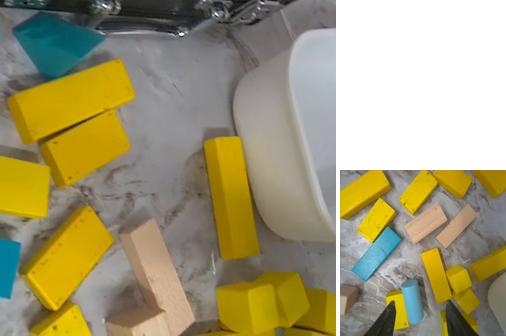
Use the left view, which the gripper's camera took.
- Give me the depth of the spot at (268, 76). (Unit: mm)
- 360mm
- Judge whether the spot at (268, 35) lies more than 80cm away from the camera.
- Nope
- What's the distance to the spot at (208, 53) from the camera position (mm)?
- 384mm
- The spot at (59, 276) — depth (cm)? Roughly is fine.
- 24cm
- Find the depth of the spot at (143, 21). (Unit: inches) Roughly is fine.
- 13in
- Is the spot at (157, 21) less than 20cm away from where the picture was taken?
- Nope
